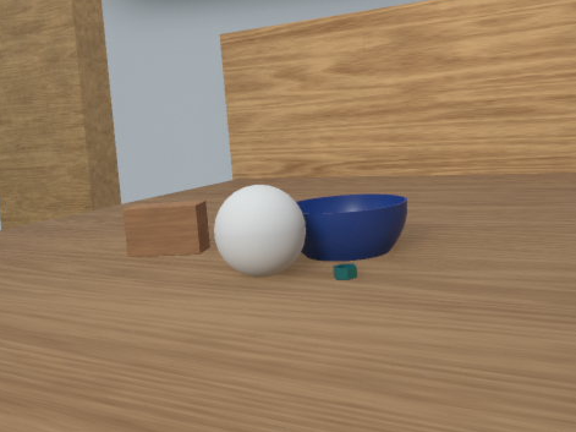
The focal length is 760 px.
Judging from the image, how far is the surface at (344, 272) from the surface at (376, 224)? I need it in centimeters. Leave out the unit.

5.2

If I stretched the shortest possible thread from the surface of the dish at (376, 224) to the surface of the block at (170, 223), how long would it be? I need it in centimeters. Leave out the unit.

6.8

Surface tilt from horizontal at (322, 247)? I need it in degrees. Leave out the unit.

59

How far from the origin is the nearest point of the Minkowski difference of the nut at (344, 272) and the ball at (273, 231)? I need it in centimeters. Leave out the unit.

2.3

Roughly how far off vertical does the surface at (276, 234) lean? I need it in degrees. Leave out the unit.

3

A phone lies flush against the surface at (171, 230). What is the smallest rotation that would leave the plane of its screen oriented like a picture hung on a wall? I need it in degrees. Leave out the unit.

0

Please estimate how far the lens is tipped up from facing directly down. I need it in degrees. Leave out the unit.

81

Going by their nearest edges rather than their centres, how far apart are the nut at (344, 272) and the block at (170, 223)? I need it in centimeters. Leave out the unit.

13.9

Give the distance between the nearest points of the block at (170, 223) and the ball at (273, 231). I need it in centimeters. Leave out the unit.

7.1

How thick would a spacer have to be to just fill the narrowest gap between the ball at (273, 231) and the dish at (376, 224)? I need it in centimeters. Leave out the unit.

0.6

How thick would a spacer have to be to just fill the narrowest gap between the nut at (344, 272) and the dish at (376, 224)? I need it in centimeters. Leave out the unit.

2.9

